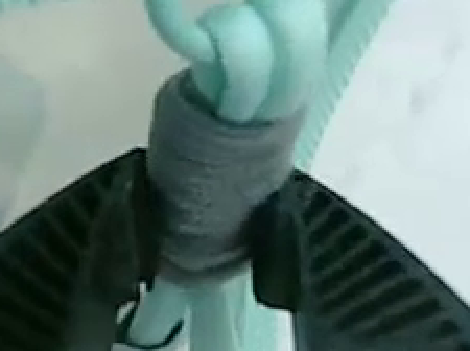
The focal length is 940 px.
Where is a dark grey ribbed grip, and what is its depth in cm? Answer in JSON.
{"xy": [212, 168], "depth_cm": 13.1}
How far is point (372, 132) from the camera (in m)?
0.322
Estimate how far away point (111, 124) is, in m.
0.306
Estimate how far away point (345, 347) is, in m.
0.096
